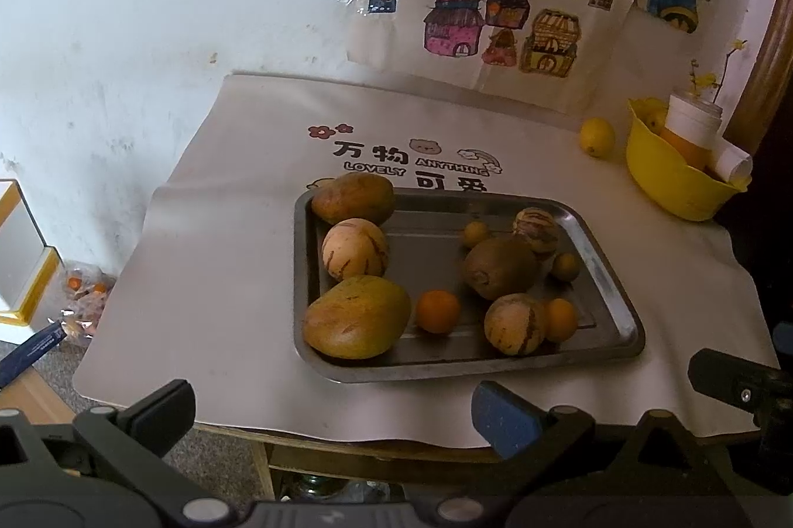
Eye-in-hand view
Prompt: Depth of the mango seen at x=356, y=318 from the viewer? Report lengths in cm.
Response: 27.1

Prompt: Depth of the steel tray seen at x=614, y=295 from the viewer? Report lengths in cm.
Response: 34.9

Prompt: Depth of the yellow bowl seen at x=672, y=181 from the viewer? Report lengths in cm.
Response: 41.7

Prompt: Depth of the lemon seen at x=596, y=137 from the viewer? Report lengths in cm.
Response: 51.5

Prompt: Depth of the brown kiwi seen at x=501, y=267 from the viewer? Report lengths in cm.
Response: 31.7

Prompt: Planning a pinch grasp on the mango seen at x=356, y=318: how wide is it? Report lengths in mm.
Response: 67

